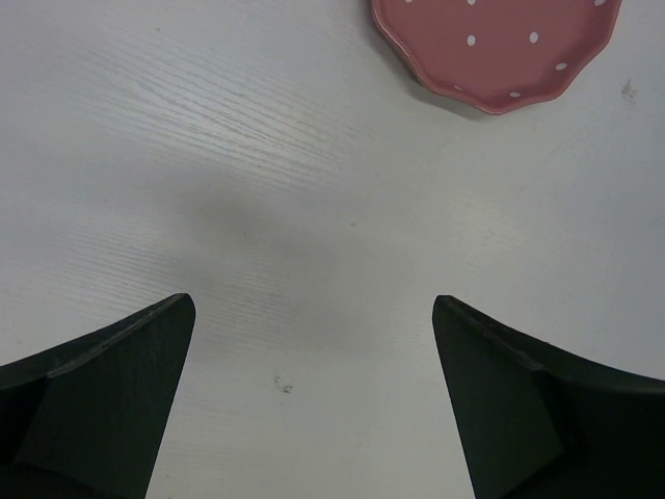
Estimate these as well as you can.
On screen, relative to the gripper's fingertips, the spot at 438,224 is higher.
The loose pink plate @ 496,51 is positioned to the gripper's right.
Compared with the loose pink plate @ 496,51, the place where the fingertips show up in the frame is lower.
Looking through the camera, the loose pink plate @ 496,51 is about 11 in away.
